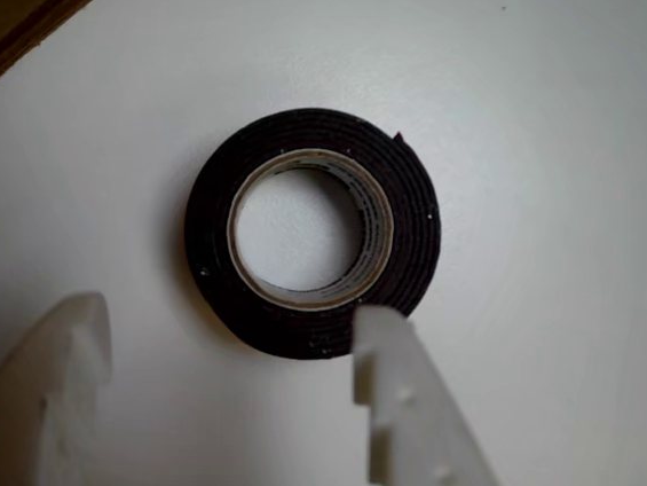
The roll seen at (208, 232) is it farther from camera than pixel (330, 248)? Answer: No
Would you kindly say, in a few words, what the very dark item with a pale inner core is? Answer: A roll of tape
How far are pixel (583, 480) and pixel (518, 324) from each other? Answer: 0.087 m
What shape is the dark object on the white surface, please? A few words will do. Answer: A round ring
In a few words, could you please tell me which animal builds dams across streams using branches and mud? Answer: The beaver
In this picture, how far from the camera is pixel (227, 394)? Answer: 0.172 m
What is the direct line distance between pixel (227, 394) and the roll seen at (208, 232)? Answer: 0.074 m
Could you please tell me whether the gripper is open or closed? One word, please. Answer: Open
